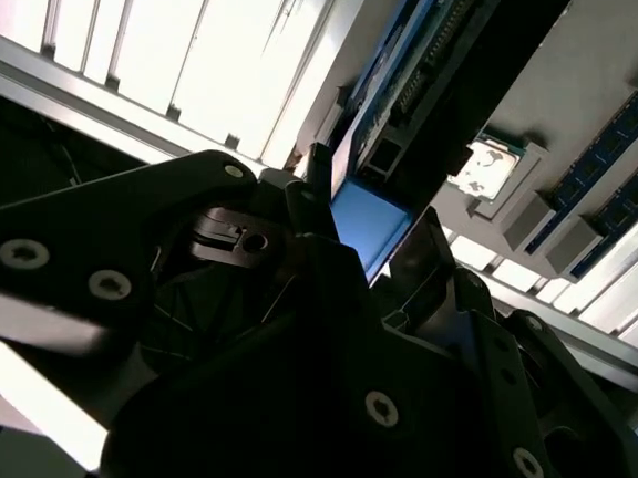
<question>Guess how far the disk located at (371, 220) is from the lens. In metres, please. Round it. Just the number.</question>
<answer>0.12</answer>
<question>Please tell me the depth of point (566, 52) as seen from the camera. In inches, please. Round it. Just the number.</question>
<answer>9</answer>
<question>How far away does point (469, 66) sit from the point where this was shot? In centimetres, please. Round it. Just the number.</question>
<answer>10</answer>
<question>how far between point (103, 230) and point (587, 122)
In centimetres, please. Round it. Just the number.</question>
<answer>27</answer>
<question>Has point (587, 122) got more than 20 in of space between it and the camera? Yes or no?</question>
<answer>no</answer>
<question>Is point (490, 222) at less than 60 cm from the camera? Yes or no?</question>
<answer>yes</answer>
